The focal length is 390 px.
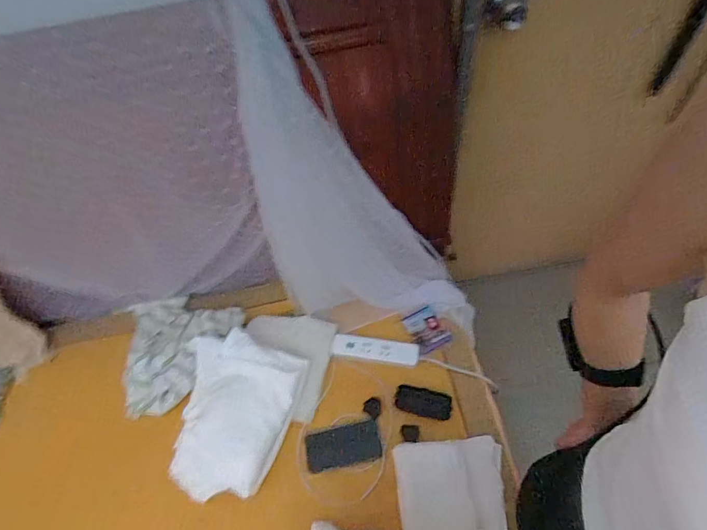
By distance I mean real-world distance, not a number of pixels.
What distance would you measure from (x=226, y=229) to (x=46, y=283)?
1.603ft

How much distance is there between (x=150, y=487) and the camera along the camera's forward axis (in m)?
0.78

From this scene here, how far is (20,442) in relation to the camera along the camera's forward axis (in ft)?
2.77

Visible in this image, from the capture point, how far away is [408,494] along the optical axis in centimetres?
65.9

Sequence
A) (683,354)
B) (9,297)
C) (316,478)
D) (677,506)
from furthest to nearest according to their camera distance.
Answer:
(9,297)
(316,478)
(677,506)
(683,354)

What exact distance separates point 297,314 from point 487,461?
1.606ft

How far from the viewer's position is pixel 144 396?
2.676 ft

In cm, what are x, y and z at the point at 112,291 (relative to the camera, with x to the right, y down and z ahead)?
(-54.0, 5.9, 86.8)

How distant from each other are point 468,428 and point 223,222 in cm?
57.9

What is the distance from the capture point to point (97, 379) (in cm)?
94.1

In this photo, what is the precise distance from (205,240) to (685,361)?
0.64 metres

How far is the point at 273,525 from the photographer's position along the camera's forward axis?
2.454 ft

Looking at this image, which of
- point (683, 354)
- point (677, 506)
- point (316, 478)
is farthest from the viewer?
point (316, 478)

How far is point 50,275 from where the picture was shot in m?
0.79

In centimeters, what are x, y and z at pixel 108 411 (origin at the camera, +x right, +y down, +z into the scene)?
(-56.8, 34.0, 90.0)

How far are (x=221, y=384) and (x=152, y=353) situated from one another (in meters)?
0.21

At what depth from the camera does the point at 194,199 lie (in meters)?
0.56

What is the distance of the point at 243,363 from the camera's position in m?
0.79

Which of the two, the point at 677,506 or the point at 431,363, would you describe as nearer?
the point at 677,506

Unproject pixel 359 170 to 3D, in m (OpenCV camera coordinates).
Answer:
(0.009, -0.137, 0.561)

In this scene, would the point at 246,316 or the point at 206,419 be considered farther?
the point at 246,316

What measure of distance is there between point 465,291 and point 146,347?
727 millimetres

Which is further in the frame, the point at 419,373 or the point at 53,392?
the point at 53,392
